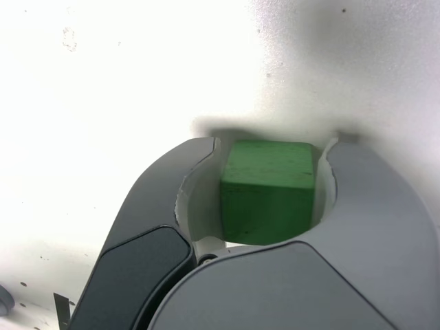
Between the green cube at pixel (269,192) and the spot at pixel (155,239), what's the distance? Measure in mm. 56 millimetres.
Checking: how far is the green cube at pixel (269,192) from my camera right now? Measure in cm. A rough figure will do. 11 centimetres.
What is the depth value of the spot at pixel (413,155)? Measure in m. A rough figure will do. 0.13 metres.
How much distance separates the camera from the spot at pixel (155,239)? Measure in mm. 72 millimetres.
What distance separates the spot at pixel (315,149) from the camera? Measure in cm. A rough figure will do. 14 centimetres.
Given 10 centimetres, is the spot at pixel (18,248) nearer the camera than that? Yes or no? No.
